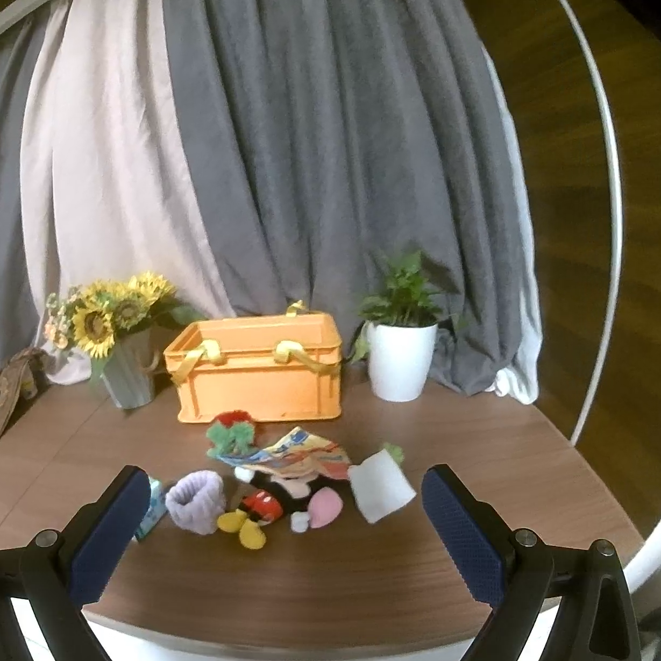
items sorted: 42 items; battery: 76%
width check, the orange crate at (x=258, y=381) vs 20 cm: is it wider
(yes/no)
Yes

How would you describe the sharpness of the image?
Slightly soft and grainy

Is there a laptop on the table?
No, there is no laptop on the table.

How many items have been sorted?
42 items

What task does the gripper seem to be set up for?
It seems about to pick up the small items on the table, perhaps to tidy them away.

